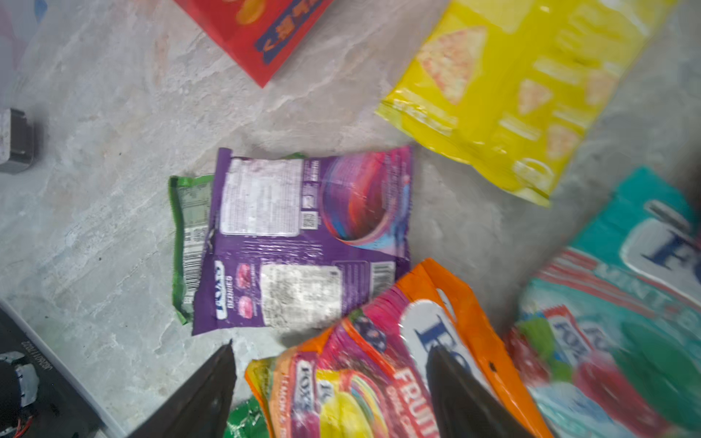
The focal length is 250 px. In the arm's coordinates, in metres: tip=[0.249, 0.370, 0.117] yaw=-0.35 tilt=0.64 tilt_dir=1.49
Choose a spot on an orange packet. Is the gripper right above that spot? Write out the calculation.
Orange packet: pixel (417, 360)
Where the gripper would land: (351, 313)
Gap right in the picture: about 0.041 m
Gap up in the picture: about -0.025 m
Picture right, in the arm's axes = (cos(yaw), sin(yaw)) = (cos(-0.35), sin(-0.35)) = (0.939, -0.343)
Picture up, in the arm's axes = (-sin(yaw), cos(yaw)) = (0.343, 0.939)
Move = gap right * picture right + gap up * picture up = 0.041 * (0.939, -0.343) + (-0.025) * (0.343, 0.939) = (0.030, -0.038) m
New position = tip + move = (0.249, 0.370) + (0.030, -0.038) = (0.279, 0.332) m
Distance to move = sqrt(0.030^2 + (-0.038)^2) = 0.048 m
Lined up (within 0.02 m)? 0.048 >= 0.02, so no
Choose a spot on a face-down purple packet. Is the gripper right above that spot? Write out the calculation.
Face-down purple packet: pixel (303, 243)
Where the gripper would land: (351, 313)
Gap right in the picture: about -0.034 m
Gap up in the picture: about 0.045 m
Picture right, in the arm's axes = (cos(yaw), sin(yaw)) = (cos(-0.35), sin(-0.35)) = (0.939, -0.343)
Picture up, in the arm's axes = (-sin(yaw), cos(yaw)) = (0.343, 0.939)
Move = gap right * picture right + gap up * picture up = -0.034 * (0.939, -0.343) + 0.045 * (0.343, 0.939) = (-0.016, 0.054) m
New position = tip + move = (0.249, 0.370) + (-0.016, 0.054) = (0.233, 0.424) m
Distance to move = sqrt((-0.016)^2 + 0.054^2) = 0.056 m
Lined up (within 0.02 m)? 0.056 >= 0.02, so no
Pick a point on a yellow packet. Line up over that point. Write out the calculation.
Yellow packet: pixel (523, 95)
Where the gripper would land: (351, 313)
Gap right in the picture: about 0.118 m
Gap up in the picture: about 0.135 m
Picture right, in the arm's axes = (cos(yaw), sin(yaw)) = (cos(-0.35), sin(-0.35)) = (0.939, -0.343)
Picture up, in the arm's axes = (-sin(yaw), cos(yaw)) = (0.343, 0.939)
Move = gap right * picture right + gap up * picture up = 0.118 * (0.939, -0.343) + 0.135 * (0.343, 0.939) = (0.157, 0.086) m
New position = tip + move = (0.249, 0.370) + (0.157, 0.086) = (0.406, 0.456) m
Distance to move = sqrt(0.157^2 + 0.086^2) = 0.179 m
Lined up already (within 0.02 m)? 0.179 >= 0.02, so no
